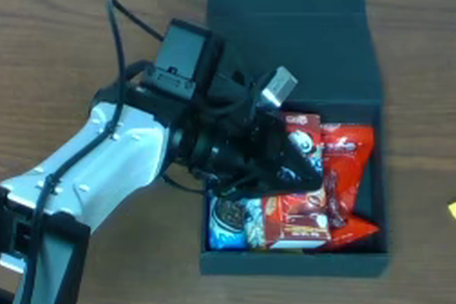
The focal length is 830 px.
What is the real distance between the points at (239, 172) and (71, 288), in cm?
31.1
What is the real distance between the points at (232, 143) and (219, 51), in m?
0.09
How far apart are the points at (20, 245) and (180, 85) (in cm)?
26.1
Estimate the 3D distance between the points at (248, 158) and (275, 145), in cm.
3.7
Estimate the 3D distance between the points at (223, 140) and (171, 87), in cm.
7.6
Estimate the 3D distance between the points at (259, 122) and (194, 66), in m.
0.09
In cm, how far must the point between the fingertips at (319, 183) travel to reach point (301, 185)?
3.0
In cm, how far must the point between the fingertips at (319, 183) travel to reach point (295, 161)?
3.8
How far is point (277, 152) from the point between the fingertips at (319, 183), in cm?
6.9
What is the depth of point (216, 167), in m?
0.79
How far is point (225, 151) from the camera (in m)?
0.79
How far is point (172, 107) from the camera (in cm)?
69.1
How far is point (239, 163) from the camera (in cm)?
79.4
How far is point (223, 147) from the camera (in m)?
0.78
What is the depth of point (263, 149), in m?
0.78
